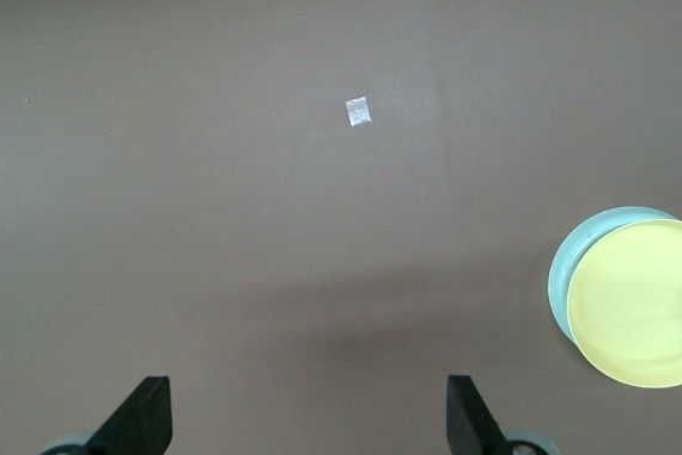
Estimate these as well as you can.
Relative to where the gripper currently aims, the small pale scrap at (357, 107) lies 31 millimetres right and 147 millimetres up.
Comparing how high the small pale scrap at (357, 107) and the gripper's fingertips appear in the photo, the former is higher.
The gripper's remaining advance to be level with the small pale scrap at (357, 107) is 393 millimetres.
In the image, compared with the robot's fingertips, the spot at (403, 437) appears lower.
